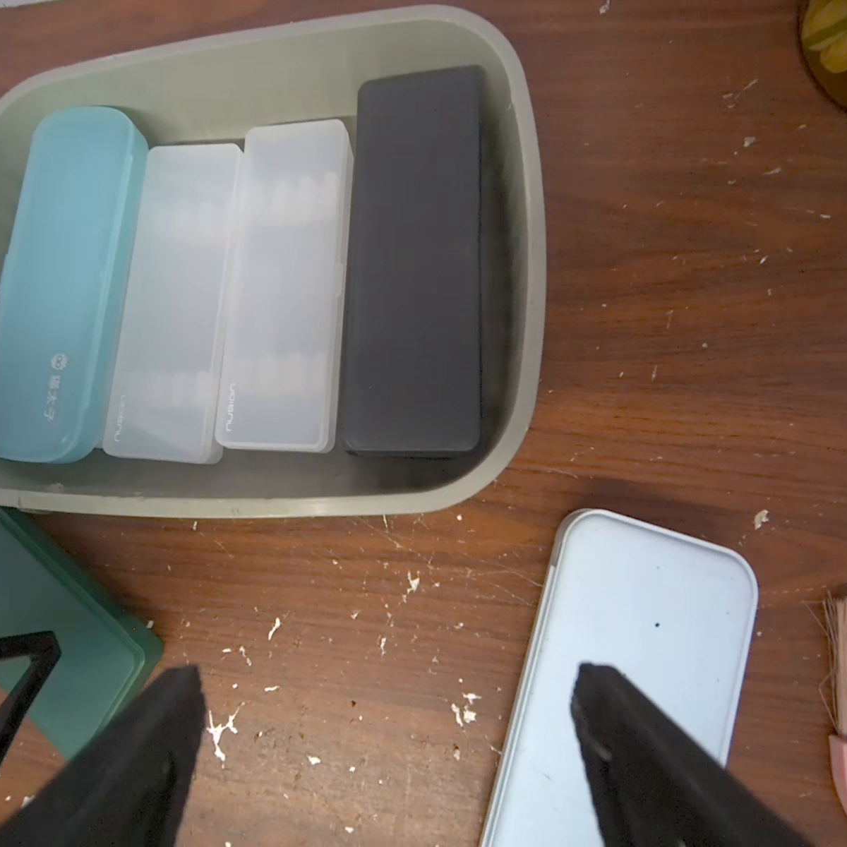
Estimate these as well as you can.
Camera distance of the black case at pixel (410, 330)? about 25.3 cm
need width of the pale blue-grey pencil case at pixel (66, 266) about 8.1 cm
Ignore everything else; how wide is the black case at pixel (410, 330)? about 7.0 cm
Please, the length of the black case at pixel (410, 330)? about 19.9 cm
What is the distance between the camera and the pale blue-grey pencil case at pixel (66, 266)? about 30.2 cm
What's the end-to-end length of the pale blue-grey pencil case at pixel (66, 266)? about 21.8 cm
